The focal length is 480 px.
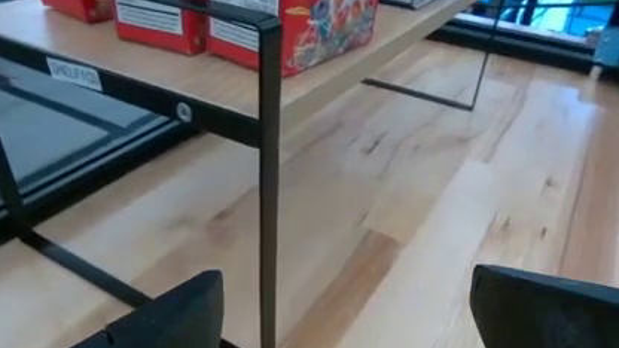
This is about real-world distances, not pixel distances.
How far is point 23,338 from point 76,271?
5.3 centimetres

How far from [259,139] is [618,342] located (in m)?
0.127

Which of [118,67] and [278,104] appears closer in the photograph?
[278,104]

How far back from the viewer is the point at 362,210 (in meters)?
0.376

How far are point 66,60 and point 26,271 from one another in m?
0.163

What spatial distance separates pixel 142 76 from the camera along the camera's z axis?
0.633 ft

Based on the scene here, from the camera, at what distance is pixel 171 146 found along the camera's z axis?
1.445ft

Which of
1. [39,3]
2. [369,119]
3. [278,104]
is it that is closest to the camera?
[278,104]

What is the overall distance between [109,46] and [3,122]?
2377 millimetres

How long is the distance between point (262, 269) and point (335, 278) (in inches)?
4.61

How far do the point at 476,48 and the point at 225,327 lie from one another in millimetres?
618

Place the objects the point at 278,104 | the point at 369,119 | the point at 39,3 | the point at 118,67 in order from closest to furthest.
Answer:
the point at 278,104
the point at 118,67
the point at 39,3
the point at 369,119

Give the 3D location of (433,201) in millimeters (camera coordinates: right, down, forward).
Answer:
(100, 23, 392)

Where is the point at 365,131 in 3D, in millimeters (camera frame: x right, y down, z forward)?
(56, -42, 490)

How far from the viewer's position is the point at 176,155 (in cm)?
42.9

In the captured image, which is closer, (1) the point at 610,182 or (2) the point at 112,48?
(2) the point at 112,48

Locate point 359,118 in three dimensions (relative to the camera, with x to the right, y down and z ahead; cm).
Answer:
(5.2, -5.8, 51.5)

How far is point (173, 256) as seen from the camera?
1.056ft

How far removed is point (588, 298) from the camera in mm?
76

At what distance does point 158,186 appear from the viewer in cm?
38.8

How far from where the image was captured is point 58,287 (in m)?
0.289

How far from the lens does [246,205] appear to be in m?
0.375

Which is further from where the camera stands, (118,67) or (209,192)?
(209,192)
